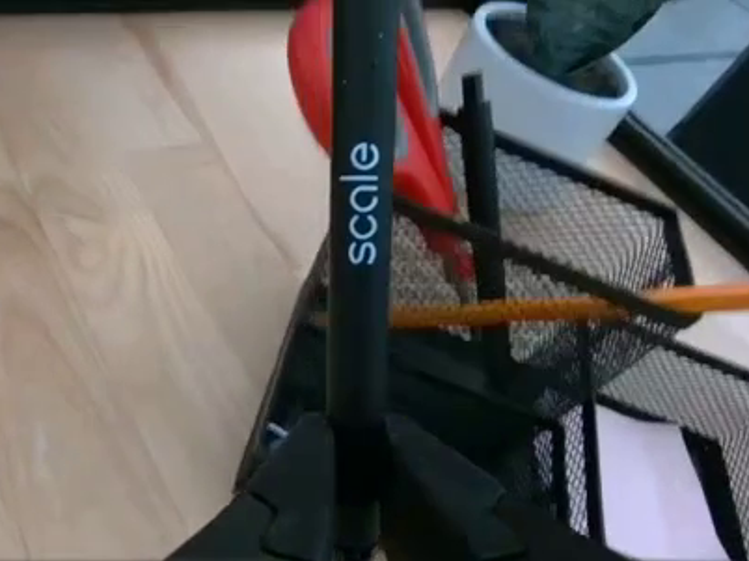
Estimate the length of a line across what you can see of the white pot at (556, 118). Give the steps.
True size ≈ 9.1 cm
Edges: (460, 44), (617, 122)
Size in pixels = √((617 − 460)² + (122 − 44)²) = 175 px
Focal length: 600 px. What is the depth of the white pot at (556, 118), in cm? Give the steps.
Distance from the camera = focal length × true size / size in pixels = 600 × 9.1 / 175 = 31.2 cm
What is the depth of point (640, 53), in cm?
253.1
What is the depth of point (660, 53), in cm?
246.7
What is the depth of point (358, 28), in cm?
8.5
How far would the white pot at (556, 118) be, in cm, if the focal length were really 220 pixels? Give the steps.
Distance from the camera = focal length × true size / size in pixels = 220 × 9.1 / 175 = 11.4 cm
